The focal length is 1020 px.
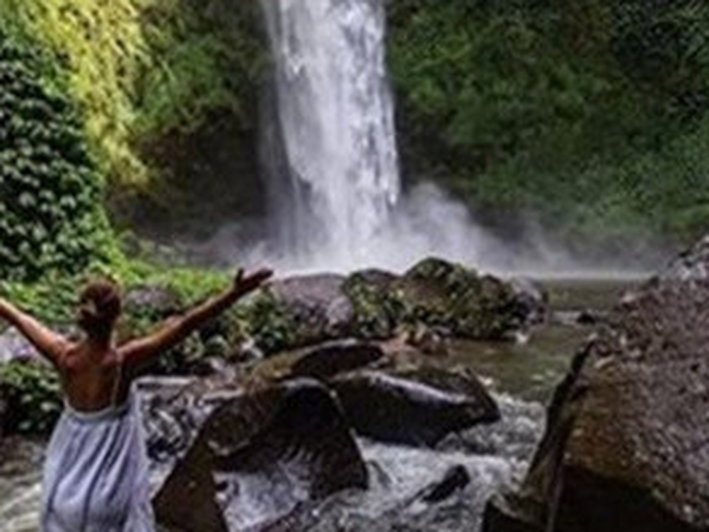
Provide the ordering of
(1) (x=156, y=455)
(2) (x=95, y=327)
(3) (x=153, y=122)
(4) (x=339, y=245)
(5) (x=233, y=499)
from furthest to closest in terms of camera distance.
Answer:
(4) (x=339, y=245)
(3) (x=153, y=122)
(1) (x=156, y=455)
(5) (x=233, y=499)
(2) (x=95, y=327)

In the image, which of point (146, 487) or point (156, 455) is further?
point (156, 455)

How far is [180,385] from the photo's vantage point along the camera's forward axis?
8476 millimetres

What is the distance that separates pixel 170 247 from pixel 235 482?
1318 cm

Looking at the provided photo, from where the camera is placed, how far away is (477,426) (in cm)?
759

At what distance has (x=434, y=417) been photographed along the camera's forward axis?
24.2 feet

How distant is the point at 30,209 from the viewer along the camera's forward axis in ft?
37.1

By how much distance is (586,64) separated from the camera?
24.3 meters

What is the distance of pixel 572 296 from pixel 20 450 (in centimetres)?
1107

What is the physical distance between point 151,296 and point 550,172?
572 inches

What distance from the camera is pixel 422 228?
891 inches

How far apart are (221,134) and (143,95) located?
7.95 ft

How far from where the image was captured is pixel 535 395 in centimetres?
886

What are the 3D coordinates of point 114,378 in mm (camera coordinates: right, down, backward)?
(-762, 349, -3333)

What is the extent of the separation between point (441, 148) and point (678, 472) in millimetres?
19707

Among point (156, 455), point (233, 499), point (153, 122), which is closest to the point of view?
point (233, 499)

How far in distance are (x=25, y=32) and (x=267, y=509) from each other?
8673 millimetres

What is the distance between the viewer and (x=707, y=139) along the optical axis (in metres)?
23.4

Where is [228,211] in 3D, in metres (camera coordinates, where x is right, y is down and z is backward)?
(-2.46, -1.10, -20.10)

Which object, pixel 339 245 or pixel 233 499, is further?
pixel 339 245

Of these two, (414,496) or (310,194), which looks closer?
(414,496)

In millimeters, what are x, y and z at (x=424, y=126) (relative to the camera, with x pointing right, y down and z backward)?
(1590, -3163, -22897)

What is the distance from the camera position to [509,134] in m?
23.4
